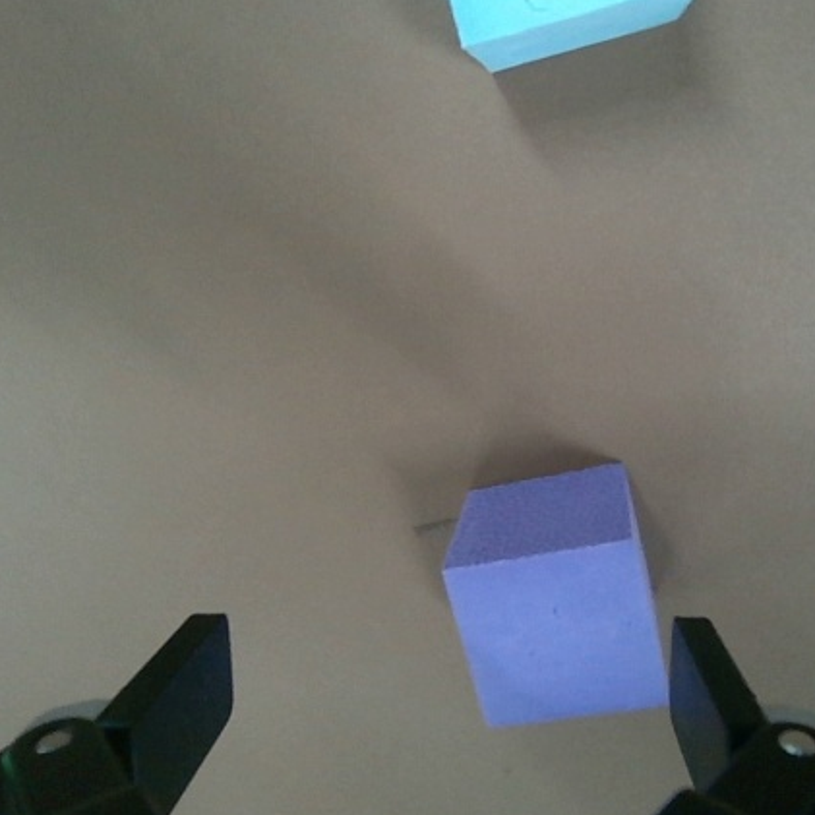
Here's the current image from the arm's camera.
Measured from the camera, the purple block located at 552,595 is 22.2 centimeters away.
The physical width of the purple block located at 552,595 comes out to 5.9 centimeters.
